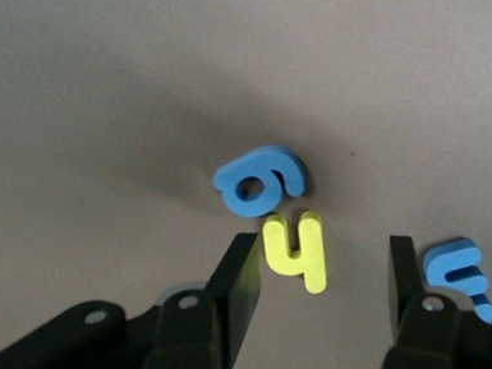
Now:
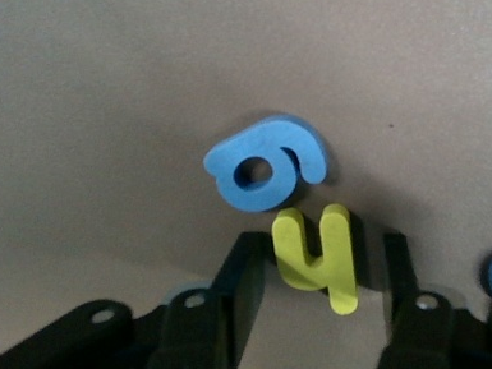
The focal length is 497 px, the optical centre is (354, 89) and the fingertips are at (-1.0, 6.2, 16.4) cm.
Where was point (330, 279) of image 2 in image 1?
[306, 267]
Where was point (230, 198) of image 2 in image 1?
[232, 207]
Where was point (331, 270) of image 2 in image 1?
[307, 260]
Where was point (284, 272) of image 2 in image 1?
[271, 262]
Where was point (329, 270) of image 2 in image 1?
[305, 260]
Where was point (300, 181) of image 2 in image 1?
[285, 195]
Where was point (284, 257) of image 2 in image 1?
[271, 251]
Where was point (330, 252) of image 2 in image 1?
[306, 247]
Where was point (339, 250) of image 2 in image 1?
[313, 246]
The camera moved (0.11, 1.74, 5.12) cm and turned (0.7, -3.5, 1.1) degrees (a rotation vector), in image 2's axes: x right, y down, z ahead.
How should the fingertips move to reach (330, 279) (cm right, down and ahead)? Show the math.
Same point in image 1: (306, 267)
Lens distortion: small, but the parallax is too slight for a reliable depth
Estimated depth ~ 14.8 cm
Right of the camera = (x - centre x) * depth / focal length = (330 - 354) * 14.8 / 497 = -0.7 cm
Down from the camera = (y - centre y) * depth / focal length = (279 - 89) * 14.8 / 497 = 5.7 cm
Offset = (right, down, depth) - fingertips = (-0.7, 5.7, 14.8) - (-1.0, 6.2, 16.4) = (0.3, -0.5, -1.6) cm
Between the fingers? yes
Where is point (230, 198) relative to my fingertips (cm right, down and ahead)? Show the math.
Same point in image 1: (232, 207)
Lens distortion: small
Corrected for the turn = (232, 207) rotated by (-0.7, 3.5, -1.1) degrees = (266, 214)
Parallax in x = 266 - 230 = 36 px
Pixels from centre = 266 - 354 = -88 px
Depth = (focal length * move right - pixels from centre * move ahead) / parallax = (497 * 0.11 - (-88) * 5.12) / 36 = (54.67 - (-450.56)) / 36 = 505.23 / 36 = 14.0 cm
Right of the camera = (x - centre x) * depth / focal length = (230 - 354) * 14.0 / 497 = -3.5 cm
Down from the camera = (y - centre y) * depth / focal length = (198 - 89) * 14.0 / 497 = 3.1 cm
Offset = (right, down, depth) - fingertips = (-3.5, 3.1, 14.0) - (-1.0, 6.2, 16.4) = (-2.5, -3.1, -2.4) cm
Between the fingers? no
